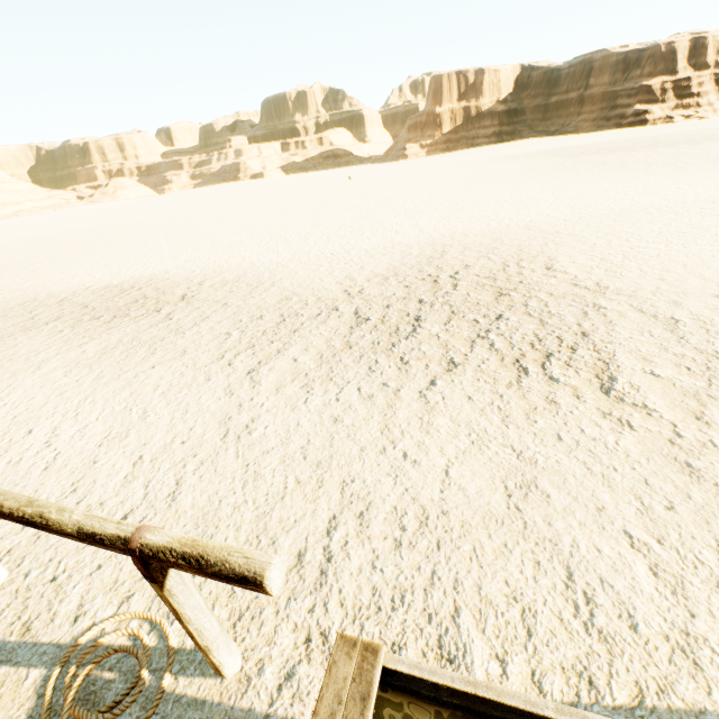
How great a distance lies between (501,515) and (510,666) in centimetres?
80

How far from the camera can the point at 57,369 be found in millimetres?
5180

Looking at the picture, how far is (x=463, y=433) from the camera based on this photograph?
2.97 metres

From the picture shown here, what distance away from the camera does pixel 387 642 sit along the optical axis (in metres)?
1.77

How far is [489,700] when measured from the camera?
3.88 ft

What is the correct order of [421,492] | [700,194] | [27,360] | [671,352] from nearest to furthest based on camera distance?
[421,492]
[671,352]
[27,360]
[700,194]

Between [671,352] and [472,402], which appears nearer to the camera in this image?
[472,402]

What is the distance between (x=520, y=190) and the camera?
602 inches

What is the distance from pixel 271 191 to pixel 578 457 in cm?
4530

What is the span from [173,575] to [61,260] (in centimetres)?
1842

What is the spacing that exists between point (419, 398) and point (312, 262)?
6.29m

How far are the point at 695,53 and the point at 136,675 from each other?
99.7m

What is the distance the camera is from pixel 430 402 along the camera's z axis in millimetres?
3381

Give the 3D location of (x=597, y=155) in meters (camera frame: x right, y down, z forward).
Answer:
(17.35, -14.89, 26.25)

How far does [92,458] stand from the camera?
330 cm

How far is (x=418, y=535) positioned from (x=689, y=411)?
2.43 m

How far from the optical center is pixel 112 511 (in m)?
2.72

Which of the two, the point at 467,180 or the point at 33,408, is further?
the point at 467,180

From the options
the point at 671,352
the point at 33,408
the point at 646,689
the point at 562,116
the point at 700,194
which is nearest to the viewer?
the point at 646,689

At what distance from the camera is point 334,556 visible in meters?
2.19

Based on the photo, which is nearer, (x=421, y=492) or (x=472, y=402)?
(x=421, y=492)

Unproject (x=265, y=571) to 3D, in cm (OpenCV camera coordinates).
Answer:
(-29, 64, 109)

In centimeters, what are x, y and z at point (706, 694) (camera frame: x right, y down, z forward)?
(142, 137, 147)
